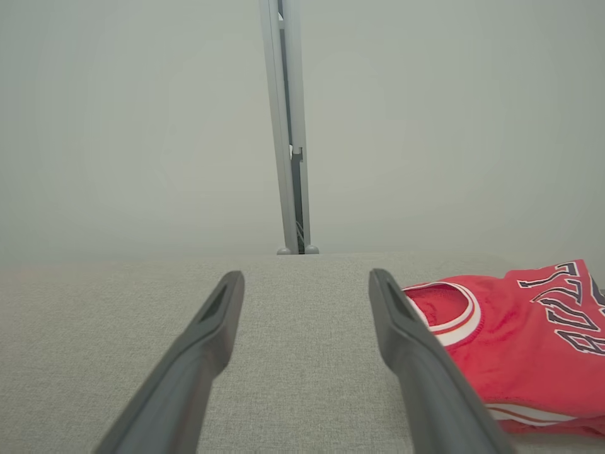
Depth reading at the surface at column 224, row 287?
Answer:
It's roughly 9.8 centimetres from the lens.
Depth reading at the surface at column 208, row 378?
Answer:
It's roughly 7.7 centimetres from the lens.
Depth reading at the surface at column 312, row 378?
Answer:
It's roughly 28.8 centimetres from the lens.
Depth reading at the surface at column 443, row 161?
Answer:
It's roughly 69.4 centimetres from the lens.
